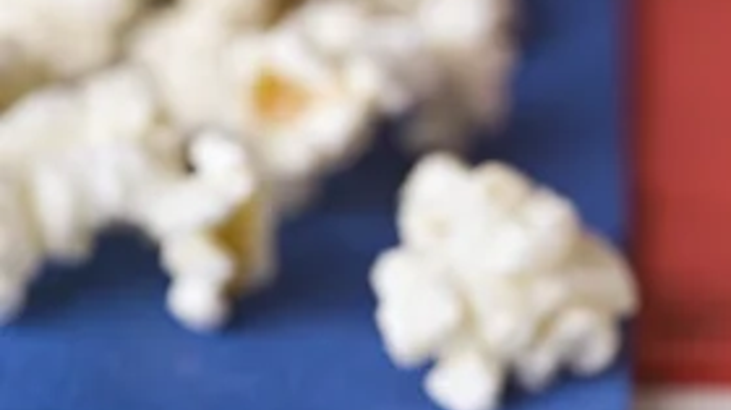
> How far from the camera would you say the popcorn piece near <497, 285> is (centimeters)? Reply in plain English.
The popcorn piece near <497, 285> appears at a camera distance of 32.0 centimeters.
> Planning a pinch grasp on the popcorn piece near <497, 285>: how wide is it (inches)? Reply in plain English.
In reality, the popcorn piece near <497, 285> is 1.0 inches wide.
